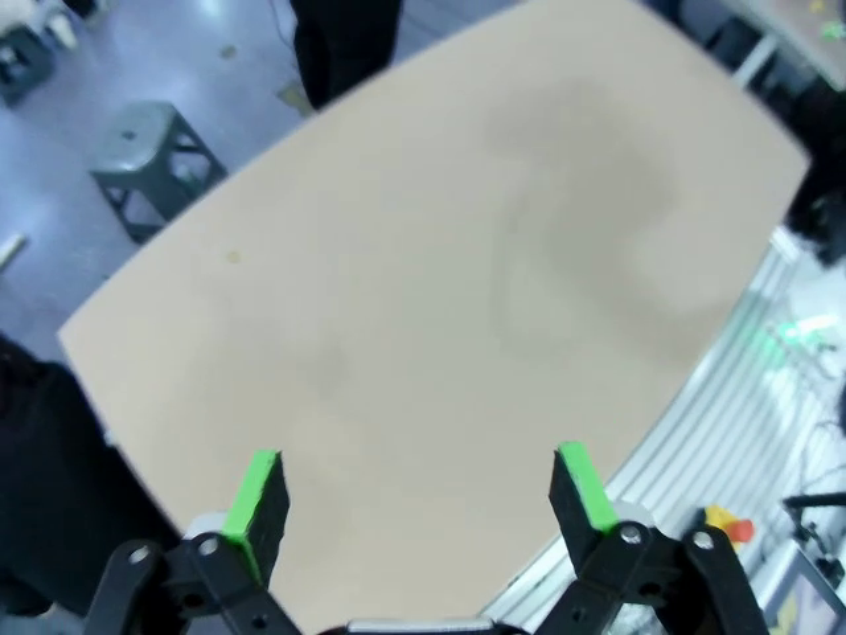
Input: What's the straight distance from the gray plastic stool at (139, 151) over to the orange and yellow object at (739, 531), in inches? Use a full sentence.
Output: The gray plastic stool at (139, 151) and the orange and yellow object at (739, 531) are 61.6 inches apart.
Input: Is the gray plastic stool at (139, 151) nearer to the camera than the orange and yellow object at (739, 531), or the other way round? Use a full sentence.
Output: Looking at the orange and yellow object at (739, 531) and the gray plastic stool at (139, 151), what sits nearer the lens is the orange and yellow object.
